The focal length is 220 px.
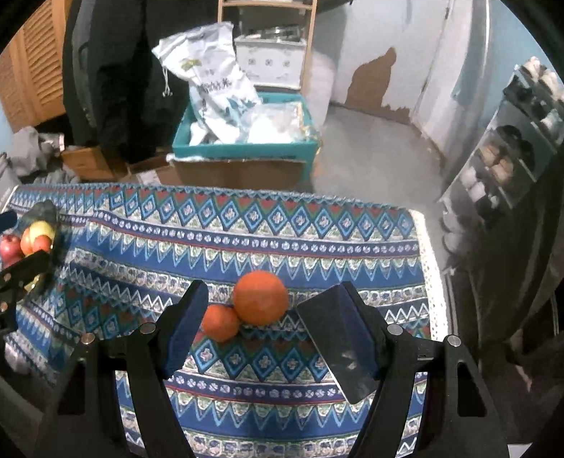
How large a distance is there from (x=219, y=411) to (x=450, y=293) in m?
0.932

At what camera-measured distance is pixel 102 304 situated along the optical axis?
0.751 ft

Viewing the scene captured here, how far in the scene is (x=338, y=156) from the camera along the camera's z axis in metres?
1.085

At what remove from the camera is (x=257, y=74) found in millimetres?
588

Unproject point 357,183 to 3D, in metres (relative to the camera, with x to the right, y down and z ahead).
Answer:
(0.351, -0.209, 0.977)

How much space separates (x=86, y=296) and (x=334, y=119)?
4.983ft

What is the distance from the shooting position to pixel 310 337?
25.5 cm

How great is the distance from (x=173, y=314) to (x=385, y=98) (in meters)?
1.803

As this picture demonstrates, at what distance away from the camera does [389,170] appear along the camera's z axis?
1073mm

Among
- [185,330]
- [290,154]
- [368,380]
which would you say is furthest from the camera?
[290,154]

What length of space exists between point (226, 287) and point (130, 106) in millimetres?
611

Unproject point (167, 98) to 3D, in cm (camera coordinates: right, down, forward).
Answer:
(-32.1, -37.1, 48.9)

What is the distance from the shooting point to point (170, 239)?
30.9 cm

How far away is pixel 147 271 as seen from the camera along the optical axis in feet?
0.912

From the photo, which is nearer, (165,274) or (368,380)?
(368,380)

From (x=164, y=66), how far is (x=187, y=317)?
1.799ft

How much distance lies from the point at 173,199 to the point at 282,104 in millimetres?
312

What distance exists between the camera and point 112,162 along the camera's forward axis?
0.732 metres

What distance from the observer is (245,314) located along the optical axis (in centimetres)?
23.3

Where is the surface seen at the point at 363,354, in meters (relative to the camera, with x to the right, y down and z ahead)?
(0.032, 0.048, 0.072)

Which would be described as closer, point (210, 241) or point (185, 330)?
point (185, 330)

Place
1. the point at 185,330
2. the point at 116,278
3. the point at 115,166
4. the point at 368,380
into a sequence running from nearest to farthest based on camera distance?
the point at 185,330, the point at 368,380, the point at 116,278, the point at 115,166

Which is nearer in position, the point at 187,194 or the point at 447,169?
the point at 187,194
